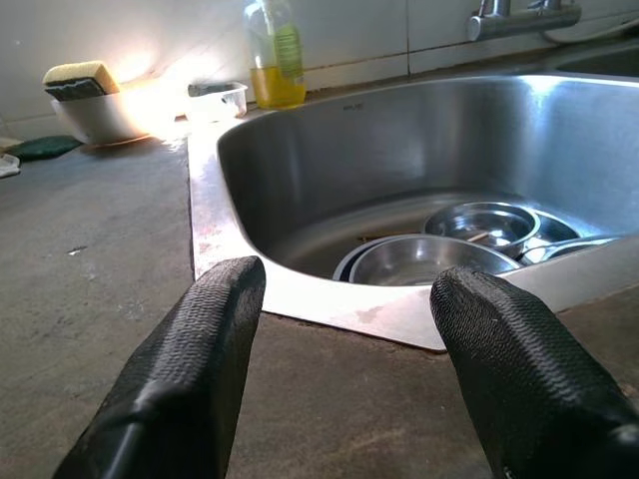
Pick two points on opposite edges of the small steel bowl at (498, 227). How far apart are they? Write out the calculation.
Physical size ≈ 12.4 cm
Edges: (439, 210), (533, 237)
Apparent size = √((533 - 439)² + (237 - 210)²) = 98 px
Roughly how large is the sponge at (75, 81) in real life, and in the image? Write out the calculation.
Physical size ≈ 6.9 cm
Edges: (44, 85), (112, 77)
Apparent size = √((112 - 44)² + (85 - 77)²) = 68 px
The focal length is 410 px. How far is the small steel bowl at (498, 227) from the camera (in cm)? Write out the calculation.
Depth = focal length × physical size / apparent size = 410 × 12.4 / 98 = 51.9 cm
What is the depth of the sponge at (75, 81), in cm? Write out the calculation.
Depth = focal length × physical size / apparent size = 410 × 6.9 / 68 = 41.6 cm
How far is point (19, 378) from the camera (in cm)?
14.2
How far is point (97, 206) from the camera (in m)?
0.30
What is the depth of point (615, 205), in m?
0.47
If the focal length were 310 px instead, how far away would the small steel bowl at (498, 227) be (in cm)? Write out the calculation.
Depth = focal length × physical size / apparent size = 310 × 12.4 / 98 = 39.2 cm
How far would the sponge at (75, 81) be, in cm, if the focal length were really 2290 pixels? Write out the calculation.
Depth = focal length × physical size / apparent size = 2290 × 6.9 / 68 = 232.4 cm
